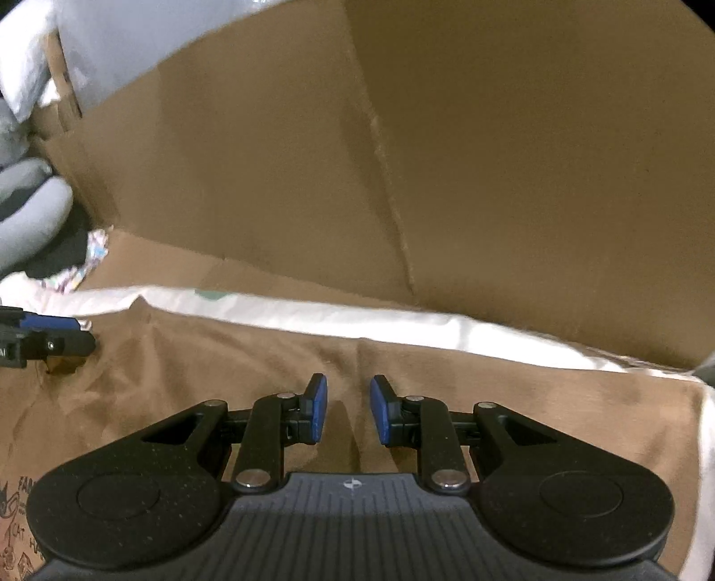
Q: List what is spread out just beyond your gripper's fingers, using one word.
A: Fabric
Q: I want to know how far the brown shirt at [490, 393] is from the camera. (Unit: centimetres) Digits only.
A: 13.1
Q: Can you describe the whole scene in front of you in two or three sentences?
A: A brown piece of fabric with some dark print at the lower left is spread out over something white, with a tall brown panel standing behind it. My gripper's two blue-tipped fingers are in the foreground, and part of another black and blue gripper is at the left edge. Grey and white soft items are piled up at the upper left.
Q: Calculate the distance from the brown shirt at [490, 393] to the surface at [241, 425]. (Unit: centimetres) Digits only.
A: 10.5
Q: Compute the norm of the vector from the surface at [581, 299] to the surface at [246, 355]. (Unit: centimetres) Digits only.
A: 19.1
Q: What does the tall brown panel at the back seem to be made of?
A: Cardboard
